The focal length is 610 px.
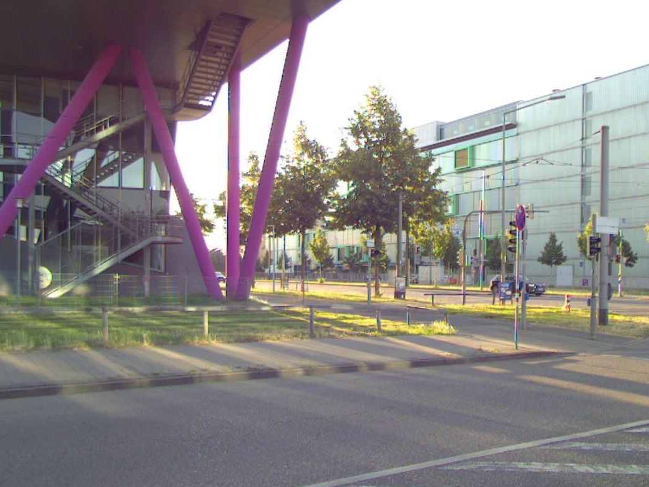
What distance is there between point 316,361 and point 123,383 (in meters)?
3.28

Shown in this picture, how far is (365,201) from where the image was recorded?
37.8 metres

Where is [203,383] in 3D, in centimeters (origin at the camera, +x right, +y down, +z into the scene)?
(-178, 198, 902)

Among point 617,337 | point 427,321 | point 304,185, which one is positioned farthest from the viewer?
point 304,185

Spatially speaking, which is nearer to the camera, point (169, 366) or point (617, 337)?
point (169, 366)

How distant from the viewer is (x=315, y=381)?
9.12 metres

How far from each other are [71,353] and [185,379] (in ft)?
8.59

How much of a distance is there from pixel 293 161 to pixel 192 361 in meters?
41.0

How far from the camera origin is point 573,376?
31.7ft

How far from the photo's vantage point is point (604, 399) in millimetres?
7753

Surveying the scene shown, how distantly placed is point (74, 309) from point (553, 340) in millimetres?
15966

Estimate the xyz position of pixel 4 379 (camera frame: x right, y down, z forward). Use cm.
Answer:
(-439, 180, 848)

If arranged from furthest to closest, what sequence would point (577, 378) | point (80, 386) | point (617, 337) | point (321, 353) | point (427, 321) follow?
point (427, 321)
point (617, 337)
point (321, 353)
point (577, 378)
point (80, 386)

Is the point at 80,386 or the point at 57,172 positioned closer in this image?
the point at 80,386

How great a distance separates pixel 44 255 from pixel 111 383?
27.9 meters

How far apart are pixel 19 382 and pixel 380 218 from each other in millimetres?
30925

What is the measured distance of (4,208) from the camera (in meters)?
27.8

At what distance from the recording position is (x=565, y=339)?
16.0m

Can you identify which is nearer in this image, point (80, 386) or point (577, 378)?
point (80, 386)

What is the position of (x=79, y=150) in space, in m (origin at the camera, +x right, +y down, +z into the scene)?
(-14.40, -5.21, 37.03)

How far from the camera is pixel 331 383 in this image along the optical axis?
900cm

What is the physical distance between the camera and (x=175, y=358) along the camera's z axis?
35.0 feet

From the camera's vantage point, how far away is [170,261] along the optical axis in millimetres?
37236
